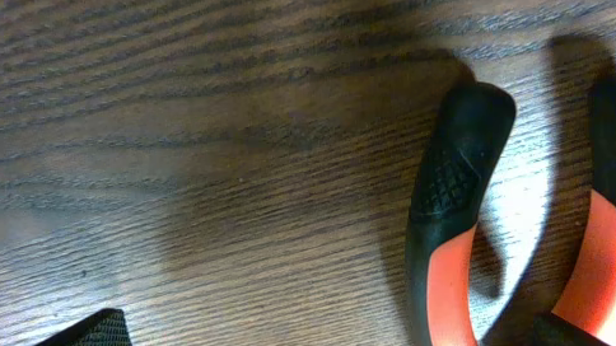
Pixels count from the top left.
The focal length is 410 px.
what is distance of the pliers seen at [452, 247] to the camera
Give it in m.
0.082 m
How far are pixel [206, 321] and the pliers seen at [452, 247] from each other (m)?
0.069 m
What is the depth value of pixel [29, 48] (m)?
0.089 m
Which of pixel [611, 267] and pixel [231, 317] is the camera farther from?
pixel [231, 317]
Need depth of pixel [293, 241] from the camera. Give it in m.
0.102 m
